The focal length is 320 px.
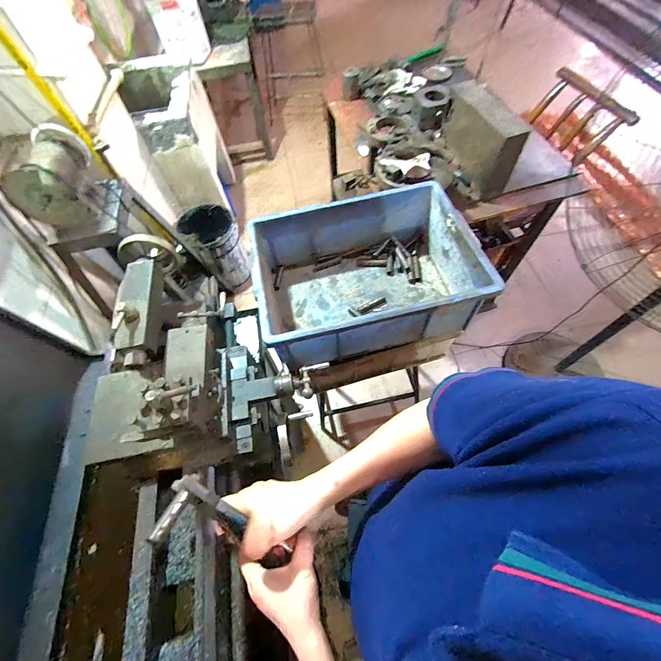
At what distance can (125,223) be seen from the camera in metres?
1.003

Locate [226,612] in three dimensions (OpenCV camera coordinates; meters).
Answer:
(-0.151, 0.411, 0.466)

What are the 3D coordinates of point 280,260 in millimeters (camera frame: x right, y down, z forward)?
(-135, -188, 864)

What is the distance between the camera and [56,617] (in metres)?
0.589

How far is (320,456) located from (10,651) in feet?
3.293

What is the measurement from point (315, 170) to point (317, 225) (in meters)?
1.678

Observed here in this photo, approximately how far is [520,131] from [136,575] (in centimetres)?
122.2

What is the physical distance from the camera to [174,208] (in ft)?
5.616

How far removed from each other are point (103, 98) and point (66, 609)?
5.025 feet

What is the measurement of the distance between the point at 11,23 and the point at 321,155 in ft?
5.882

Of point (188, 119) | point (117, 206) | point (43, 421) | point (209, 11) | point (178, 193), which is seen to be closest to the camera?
point (43, 421)

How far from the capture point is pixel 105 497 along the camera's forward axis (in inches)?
28.00

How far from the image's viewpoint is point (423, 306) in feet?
1.998

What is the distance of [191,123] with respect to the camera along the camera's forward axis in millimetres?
1452

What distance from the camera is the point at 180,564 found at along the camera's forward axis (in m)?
0.506

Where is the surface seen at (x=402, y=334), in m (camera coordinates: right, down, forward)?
(0.163, 0.010, 0.727)

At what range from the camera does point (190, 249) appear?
146.4cm

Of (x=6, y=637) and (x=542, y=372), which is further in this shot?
(x=542, y=372)

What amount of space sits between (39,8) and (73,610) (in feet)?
5.176

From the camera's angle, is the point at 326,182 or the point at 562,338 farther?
the point at 326,182

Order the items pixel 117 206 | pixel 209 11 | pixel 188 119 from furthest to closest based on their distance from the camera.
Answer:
1. pixel 209 11
2. pixel 188 119
3. pixel 117 206

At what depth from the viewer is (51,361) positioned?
727 mm

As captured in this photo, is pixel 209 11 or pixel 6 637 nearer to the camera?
pixel 6 637
